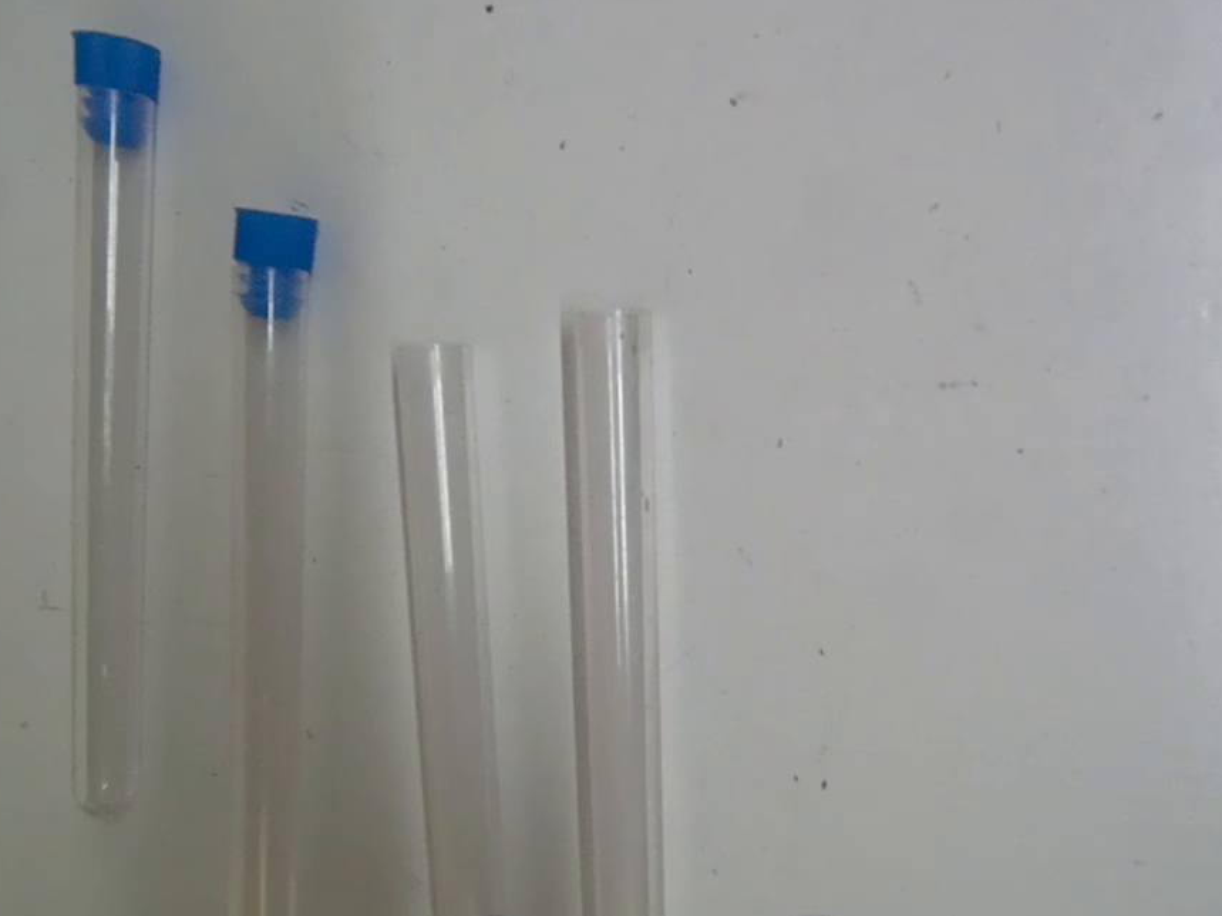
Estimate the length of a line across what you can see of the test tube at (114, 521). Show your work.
Actual size ≈ 16.3 cm
Opposite edges: (114, 812), (116, 36)
Apparent size = sqrt((116 - 114)^2 + (812 - 36)^2) = 776 px
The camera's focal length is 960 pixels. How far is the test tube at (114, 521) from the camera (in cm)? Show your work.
Depth = focal length * actual size / apparent size = 960 * 16.3 / 776 = 20.2 cm
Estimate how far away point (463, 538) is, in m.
0.201
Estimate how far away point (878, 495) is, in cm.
18.2
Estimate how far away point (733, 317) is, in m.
0.187
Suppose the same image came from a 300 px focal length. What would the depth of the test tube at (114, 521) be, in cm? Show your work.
Depth = focal length * actual size / apparent size = 300 * 16.3 / 776 = 6.3 cm
